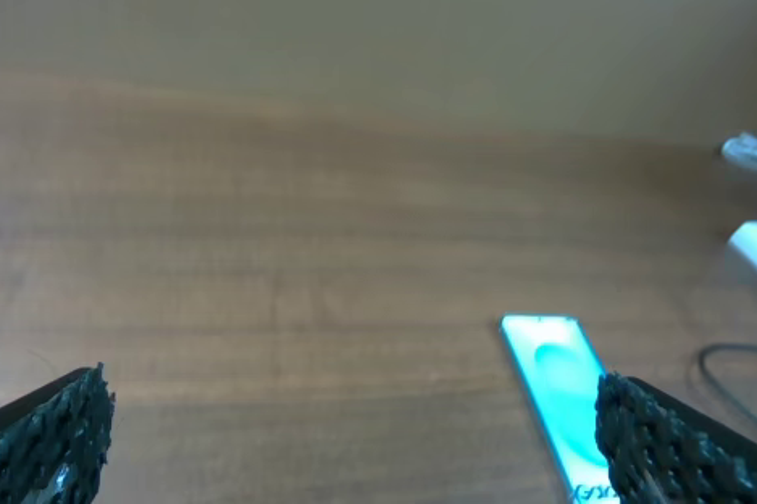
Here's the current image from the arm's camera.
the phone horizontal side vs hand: Right.
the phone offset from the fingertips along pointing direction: 0.22 m.
